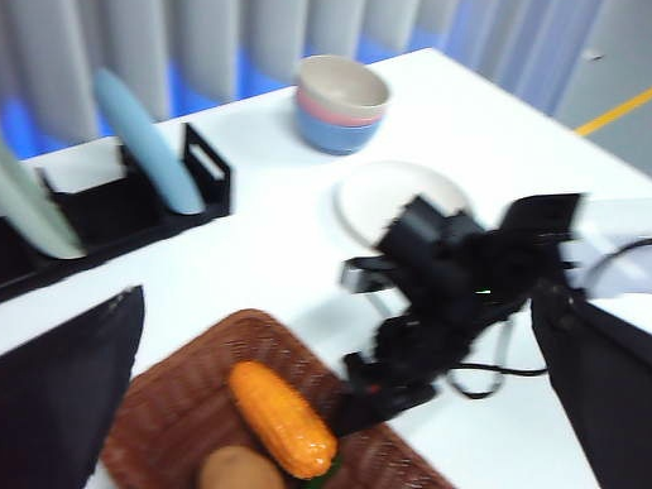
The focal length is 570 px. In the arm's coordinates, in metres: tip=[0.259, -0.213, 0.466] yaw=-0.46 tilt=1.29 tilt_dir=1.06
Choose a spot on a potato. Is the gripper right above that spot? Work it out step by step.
Potato: at (234, 466)
Going straight down, the gripper lands: below the image
Offset right in the image ≈ -0.028 m
Offset up in the image ≈ 0.146 m
Image right, in the arm's axes = (cos(yaw), sin(yaw)) = (cos(-0.46), sin(-0.46)) = (0.896, -0.444)
Image up, in the arm's axes = (-sin(yaw), cos(yaw)) = (0.444, 0.896)
Move = offset right × image right + offset up × image up = -0.028 × (0.896, -0.444) + 0.146 × (0.444, 0.896) = (0.040, 0.143) m
Target = tip + move = (0.259, -0.213) + (0.040, 0.143) = (0.299, -0.070) m
Distance to move = √(0.040² + 0.143²) = 0.148 m
Lined up (within 0.02 m)? 0.148 ≥ 0.02, so no
